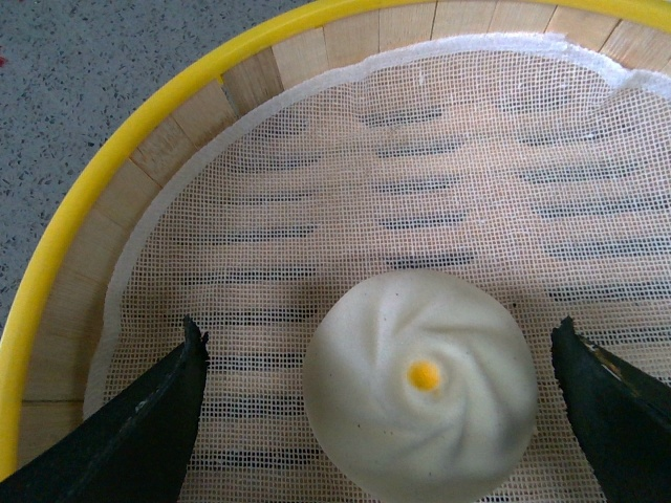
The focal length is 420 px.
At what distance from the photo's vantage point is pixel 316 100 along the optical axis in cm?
14.0

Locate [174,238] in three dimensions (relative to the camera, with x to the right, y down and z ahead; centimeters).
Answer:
(-5.0, -0.6, 13.2)

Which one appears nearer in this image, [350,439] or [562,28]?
[350,439]

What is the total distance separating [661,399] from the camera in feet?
0.243

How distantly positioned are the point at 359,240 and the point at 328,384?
55 millimetres

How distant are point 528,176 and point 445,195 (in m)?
0.028

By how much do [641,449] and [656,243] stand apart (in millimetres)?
82

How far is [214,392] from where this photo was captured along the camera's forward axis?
0.121 metres

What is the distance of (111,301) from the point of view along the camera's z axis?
4.64 inches

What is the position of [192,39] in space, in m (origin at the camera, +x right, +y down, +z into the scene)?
(-0.070, -0.107, 0.204)

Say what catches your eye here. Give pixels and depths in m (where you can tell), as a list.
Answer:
- bun (414, 393): 0.085 m
- white mesh liner (419, 157)

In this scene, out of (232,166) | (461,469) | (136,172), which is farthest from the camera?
(232,166)

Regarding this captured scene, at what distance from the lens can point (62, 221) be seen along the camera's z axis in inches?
4.16

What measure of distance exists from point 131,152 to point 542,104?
0.426 feet

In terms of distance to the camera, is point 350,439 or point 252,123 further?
point 252,123

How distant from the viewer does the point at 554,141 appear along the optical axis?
0.454 ft

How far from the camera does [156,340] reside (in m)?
0.124

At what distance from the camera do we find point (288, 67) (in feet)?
0.426
